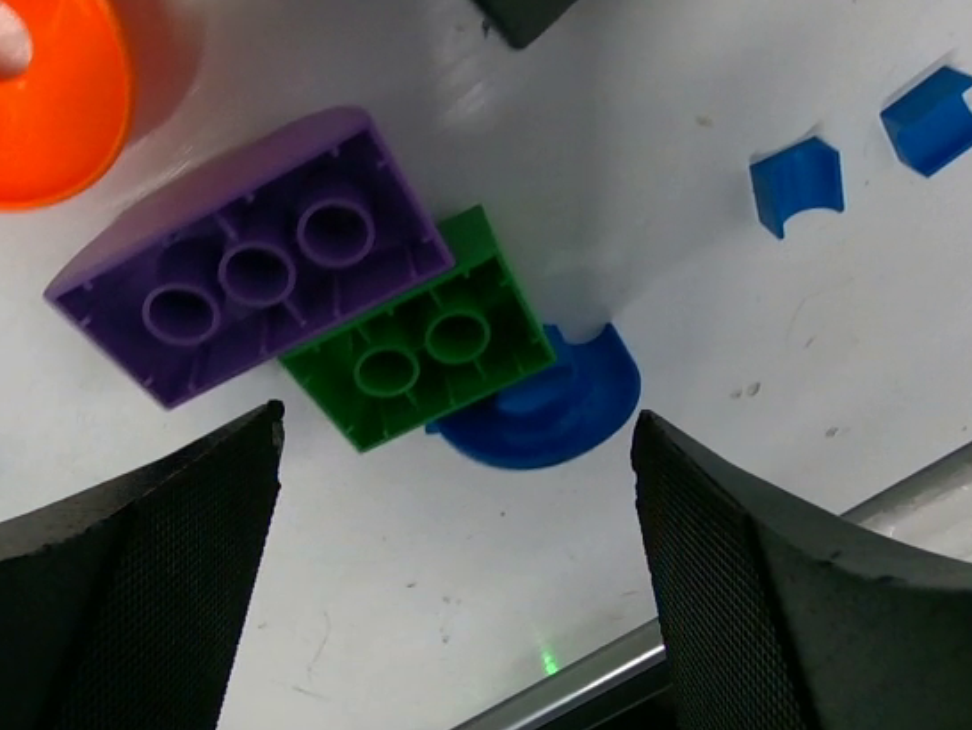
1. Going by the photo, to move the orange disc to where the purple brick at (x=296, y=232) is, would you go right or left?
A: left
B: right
B
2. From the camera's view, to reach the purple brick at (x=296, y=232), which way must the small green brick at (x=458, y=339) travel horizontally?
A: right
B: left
B
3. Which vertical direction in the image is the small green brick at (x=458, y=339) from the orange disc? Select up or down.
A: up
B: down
B
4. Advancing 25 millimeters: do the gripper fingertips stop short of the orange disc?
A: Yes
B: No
B
